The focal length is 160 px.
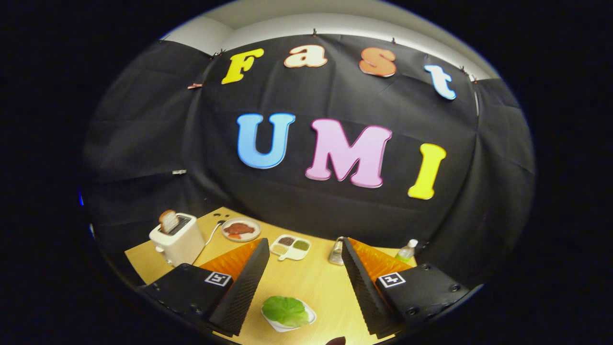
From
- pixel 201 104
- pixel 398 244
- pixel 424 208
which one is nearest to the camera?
pixel 424 208

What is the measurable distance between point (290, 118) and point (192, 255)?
789 mm

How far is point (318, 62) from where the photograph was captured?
582mm

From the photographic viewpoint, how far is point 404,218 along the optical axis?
65.7cm

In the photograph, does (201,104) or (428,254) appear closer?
(428,254)

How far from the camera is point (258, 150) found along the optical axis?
759 millimetres

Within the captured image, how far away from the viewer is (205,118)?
2.647 feet

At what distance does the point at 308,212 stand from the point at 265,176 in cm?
30.7

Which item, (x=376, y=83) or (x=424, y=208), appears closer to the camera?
(x=376, y=83)

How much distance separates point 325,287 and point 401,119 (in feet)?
2.689

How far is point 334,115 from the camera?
631mm

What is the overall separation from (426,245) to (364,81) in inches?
41.70

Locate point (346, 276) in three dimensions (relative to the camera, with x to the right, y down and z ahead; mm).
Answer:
(130, 411, 462)

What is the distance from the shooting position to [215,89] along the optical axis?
0.742 meters

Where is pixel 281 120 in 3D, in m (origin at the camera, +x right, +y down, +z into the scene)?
(-0.139, -0.319, 0.687)

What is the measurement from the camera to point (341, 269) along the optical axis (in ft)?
1.645

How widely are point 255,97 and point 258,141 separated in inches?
11.25

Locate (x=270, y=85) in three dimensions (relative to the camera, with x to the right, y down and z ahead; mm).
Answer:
(-212, -559, 660)

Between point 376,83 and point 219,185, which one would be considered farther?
point 219,185

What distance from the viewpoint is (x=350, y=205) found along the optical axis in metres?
0.708

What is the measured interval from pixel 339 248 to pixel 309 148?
19.80 inches

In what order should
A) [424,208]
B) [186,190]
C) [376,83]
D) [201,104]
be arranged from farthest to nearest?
[186,190] → [201,104] → [424,208] → [376,83]

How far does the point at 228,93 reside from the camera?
727 mm
